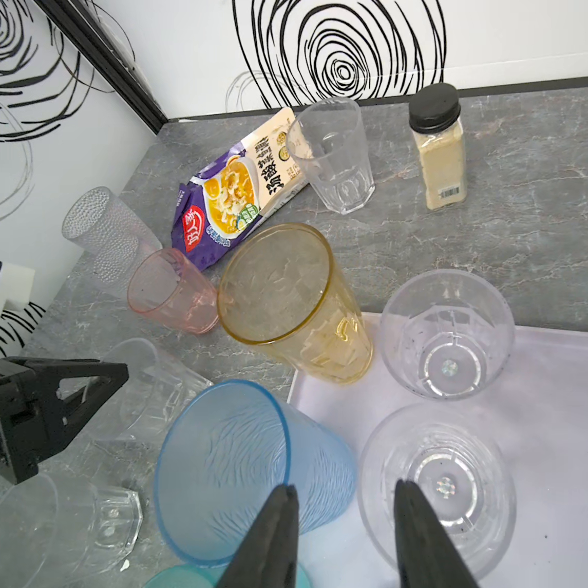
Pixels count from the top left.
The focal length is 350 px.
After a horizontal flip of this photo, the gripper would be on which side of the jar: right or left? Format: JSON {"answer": "right"}
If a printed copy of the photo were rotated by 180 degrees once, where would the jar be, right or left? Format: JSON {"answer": "left"}
